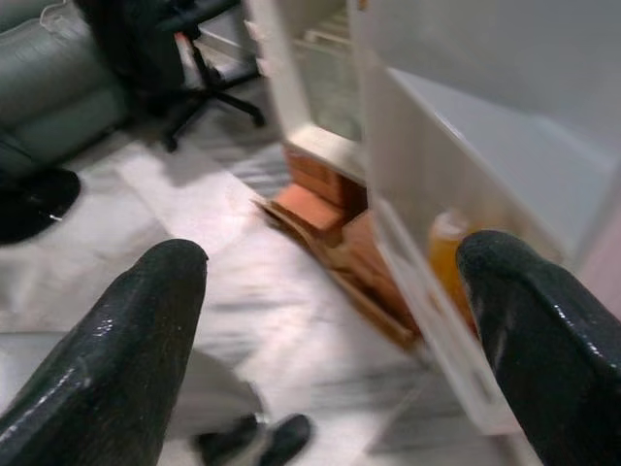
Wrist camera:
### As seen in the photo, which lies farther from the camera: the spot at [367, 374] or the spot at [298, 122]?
The spot at [298, 122]

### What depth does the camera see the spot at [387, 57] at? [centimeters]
43.9 centimeters

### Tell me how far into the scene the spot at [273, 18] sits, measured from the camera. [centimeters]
83.2 centimeters

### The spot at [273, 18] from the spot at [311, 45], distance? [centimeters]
9.7 centimeters

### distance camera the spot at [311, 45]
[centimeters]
85.1 centimeters

